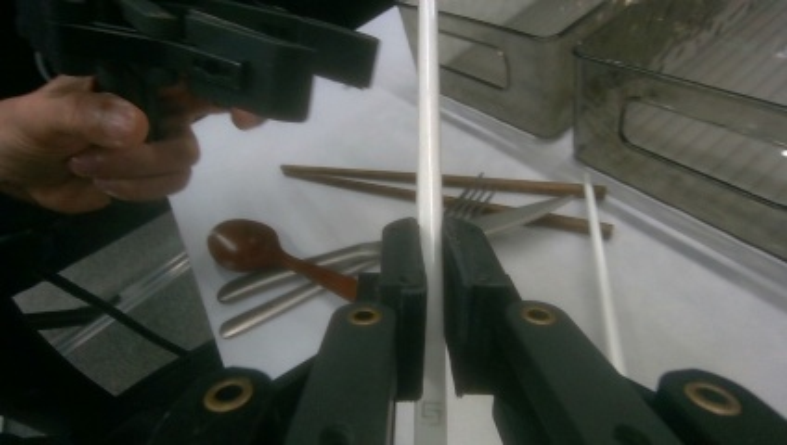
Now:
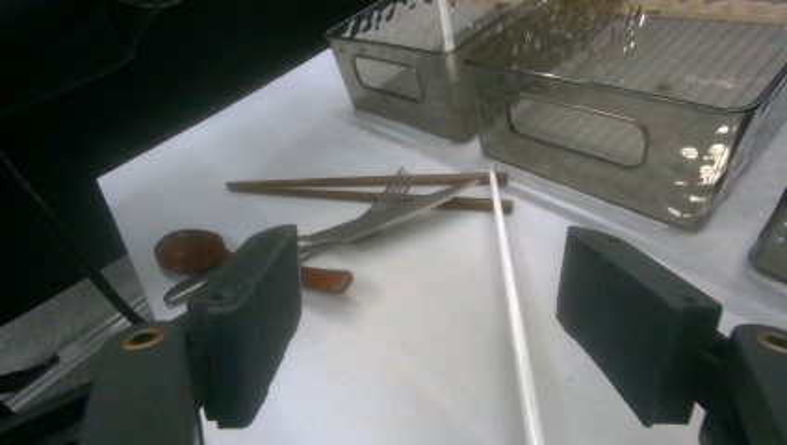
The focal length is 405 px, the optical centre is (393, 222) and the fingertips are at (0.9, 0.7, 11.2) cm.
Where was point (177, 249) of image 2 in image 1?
[230, 241]
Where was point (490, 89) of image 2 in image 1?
[602, 89]
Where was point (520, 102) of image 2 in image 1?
[638, 109]
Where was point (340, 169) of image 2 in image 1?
[406, 162]
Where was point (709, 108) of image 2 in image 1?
out of view
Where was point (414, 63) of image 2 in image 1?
[503, 45]
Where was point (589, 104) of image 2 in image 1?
[727, 120]
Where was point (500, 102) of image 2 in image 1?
[612, 106]
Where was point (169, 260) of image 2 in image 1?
[222, 253]
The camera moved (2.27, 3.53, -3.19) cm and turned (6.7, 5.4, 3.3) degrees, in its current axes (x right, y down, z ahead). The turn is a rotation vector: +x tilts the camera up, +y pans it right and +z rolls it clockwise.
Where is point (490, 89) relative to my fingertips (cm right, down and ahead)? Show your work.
In image 1: (602, 89)
Lens distortion: small
Corrected for the turn = (602, 89) rotated by (-6.7, -5.4, -3.3) degrees = (544, 134)
Shift in x = 544 - 490 = 54 px
Pixels from centre = 544 - 393 = 151 px
Depth = (focal length * move right - pixels from centre * move ahead) / shift = (405 * 2.27 - 151 * (-3.19)) / 54 = (919.35 - (-481.69)) / 54 = 1401.04 / 54 = 25.9 cm
Right of the camera = (x - centre x) * depth / focal length = (490 - 393) * 25.9 / 405 = 6.2 cm
Down from the camera = (y - centre y) * depth / focal length = (89 - 222) * 25.9 / 405 = -8.5 cm
From the fingertips = (right, down, depth) - fingertips = (6.2, -8.5, 25.9) - (0.9, 0.7, 11.2) = (5.3, -9.2, 14.7) cm
Between the fingers? no
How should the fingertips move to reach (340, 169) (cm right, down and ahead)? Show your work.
In image 1: (406, 162)
Lens distortion: small
Corrected for the turn = (406, 162) rotated by (-6.7, -5.4, -3.3) degrees = (366, 210)
Shift in y = 210 - 169 = 41 px
Pixels from centre = 210 - 222 = -12 px
Depth = (focal length * move down - pixels from centre * move ahead) / shift = (405 * 3.53 - (-12) * (-3.19)) / 41 = (1429.65 - 38.28) / 41 = 1391.37 / 41 = 33.9 cm
Right of the camera = (x - centre x) * depth / focal length = (340 - 393) * 33.9 / 405 = -4.4 cm
Down from the camera = (y - centre y) * depth / focal length = (169 - 222) * 33.9 / 405 = -4.4 cm
From the fingertips = (right, down, depth) - fingertips = (-4.4, -4.4, 33.9) - (0.9, 0.7, 11.2) = (-5.3, -5.1, 22.7) cm
Between the fingers? no
